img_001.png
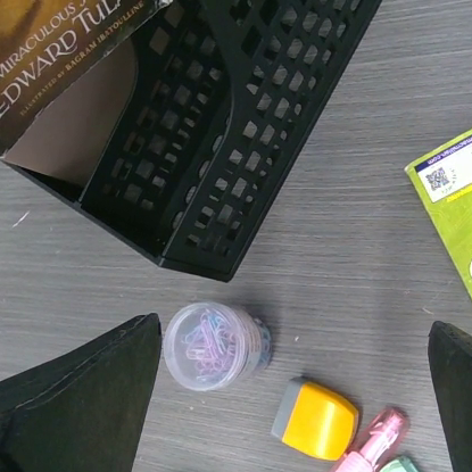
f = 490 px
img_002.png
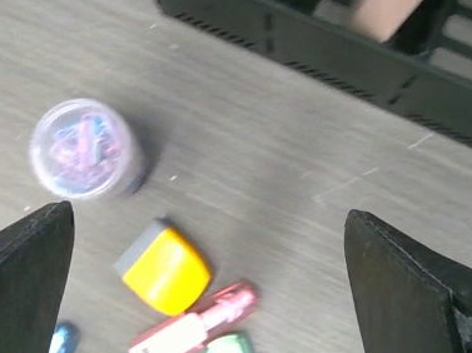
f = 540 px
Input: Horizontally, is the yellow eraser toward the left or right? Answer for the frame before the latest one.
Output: right
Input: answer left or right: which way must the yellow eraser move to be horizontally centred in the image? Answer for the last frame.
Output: right
